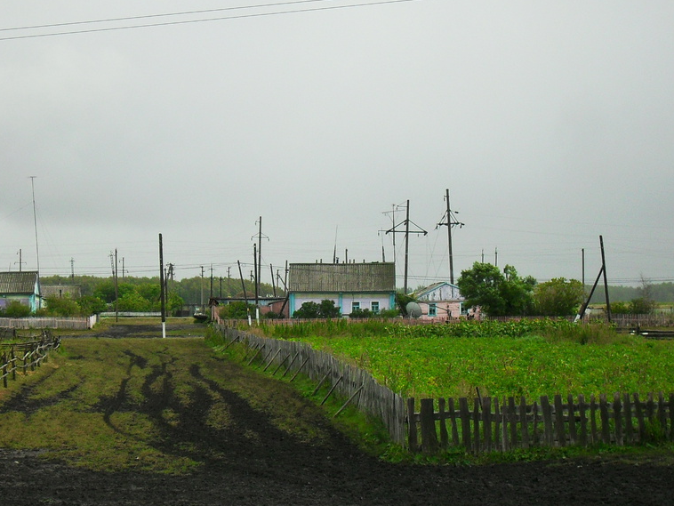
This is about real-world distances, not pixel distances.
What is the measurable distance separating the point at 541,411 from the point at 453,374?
25.4 feet

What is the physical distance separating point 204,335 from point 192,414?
1474 inches

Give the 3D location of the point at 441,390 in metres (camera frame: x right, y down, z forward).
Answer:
(2.29, 3.05, 16.38)

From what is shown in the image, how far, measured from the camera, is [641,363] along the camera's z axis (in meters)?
22.8

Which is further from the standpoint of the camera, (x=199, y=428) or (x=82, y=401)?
(x=82, y=401)

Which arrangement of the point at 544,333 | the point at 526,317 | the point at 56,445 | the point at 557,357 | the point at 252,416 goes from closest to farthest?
the point at 56,445 → the point at 252,416 → the point at 557,357 → the point at 544,333 → the point at 526,317

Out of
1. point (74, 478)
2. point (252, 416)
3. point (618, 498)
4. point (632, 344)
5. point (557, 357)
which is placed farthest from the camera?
point (632, 344)

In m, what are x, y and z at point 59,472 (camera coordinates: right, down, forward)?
(-4.72, 3.74, 12.11)

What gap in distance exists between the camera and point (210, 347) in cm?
4285

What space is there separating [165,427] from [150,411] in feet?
8.32

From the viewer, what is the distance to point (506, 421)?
1252 cm

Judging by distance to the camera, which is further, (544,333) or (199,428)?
(544,333)

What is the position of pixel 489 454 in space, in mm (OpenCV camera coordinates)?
(2530, 3376, 12448)

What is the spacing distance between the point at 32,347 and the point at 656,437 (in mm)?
26513

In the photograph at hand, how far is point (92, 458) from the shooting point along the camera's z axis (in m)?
13.3

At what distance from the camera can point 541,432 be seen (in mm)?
12686

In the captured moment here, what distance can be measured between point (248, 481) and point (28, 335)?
1445 inches

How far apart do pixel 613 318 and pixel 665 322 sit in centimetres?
468

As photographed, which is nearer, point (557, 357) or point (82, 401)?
point (82, 401)

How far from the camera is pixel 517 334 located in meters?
45.1

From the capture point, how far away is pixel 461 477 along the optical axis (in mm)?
11365

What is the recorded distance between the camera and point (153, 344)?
44.9 meters

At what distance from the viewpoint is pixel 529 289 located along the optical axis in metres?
65.9
